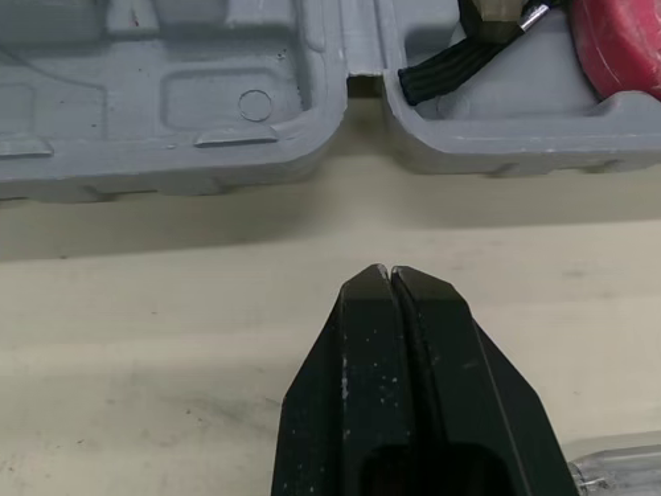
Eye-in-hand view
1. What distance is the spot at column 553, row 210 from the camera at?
4.9 inches.
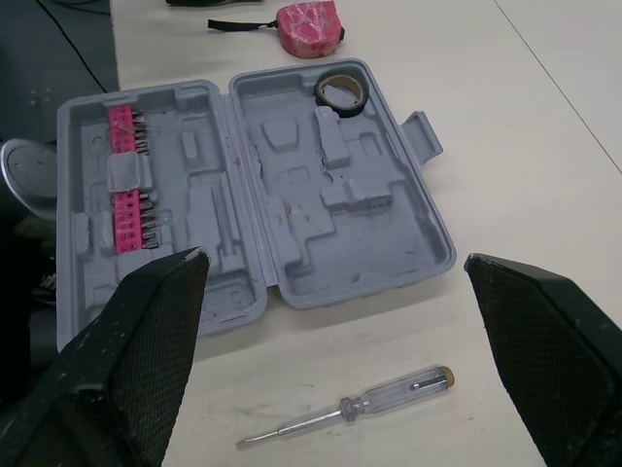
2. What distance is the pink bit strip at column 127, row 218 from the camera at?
9.7 inches.
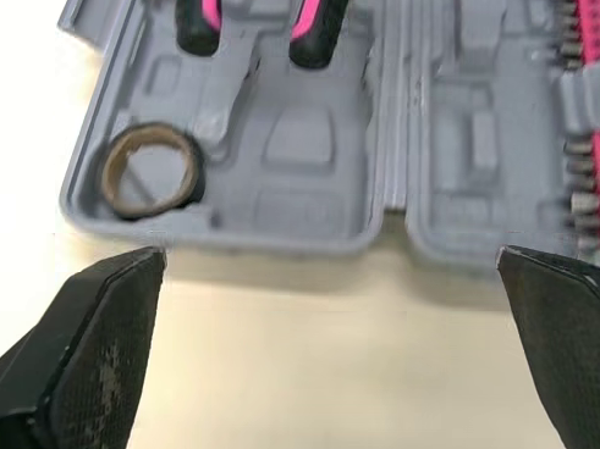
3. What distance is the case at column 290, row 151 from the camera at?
7.6 inches.
